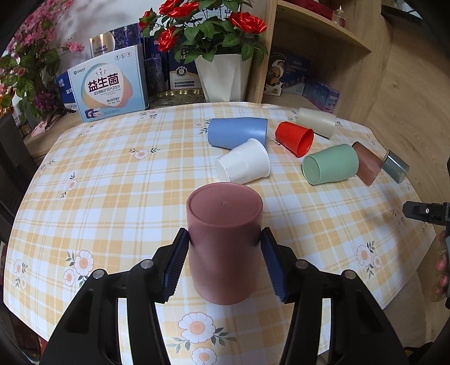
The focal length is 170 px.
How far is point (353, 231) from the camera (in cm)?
22.3
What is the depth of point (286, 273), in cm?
7.1
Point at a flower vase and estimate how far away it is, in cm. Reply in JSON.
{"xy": [224, 77], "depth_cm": 39.7}
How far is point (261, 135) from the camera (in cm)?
26.9
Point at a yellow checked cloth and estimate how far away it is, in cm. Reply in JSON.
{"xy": [107, 195], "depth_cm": 23.8}
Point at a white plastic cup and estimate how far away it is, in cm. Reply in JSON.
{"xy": [247, 162], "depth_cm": 23.5}
